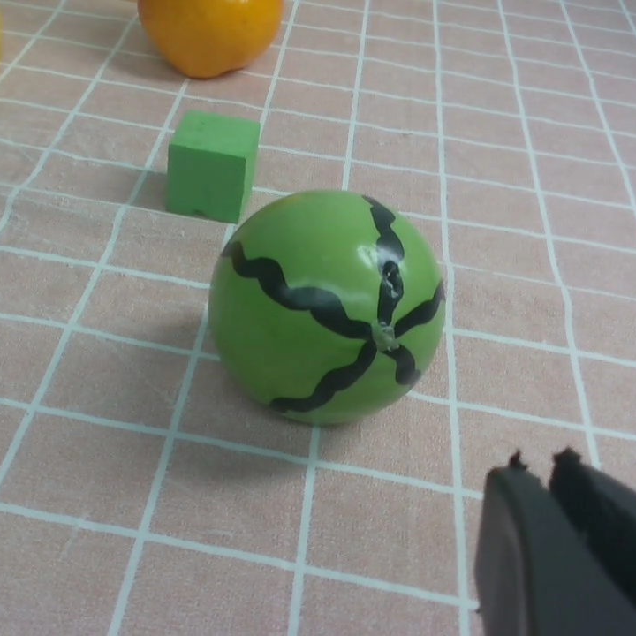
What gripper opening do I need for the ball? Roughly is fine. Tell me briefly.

The ball: about 7 cm.

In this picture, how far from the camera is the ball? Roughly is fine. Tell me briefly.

Roughly 23 cm.

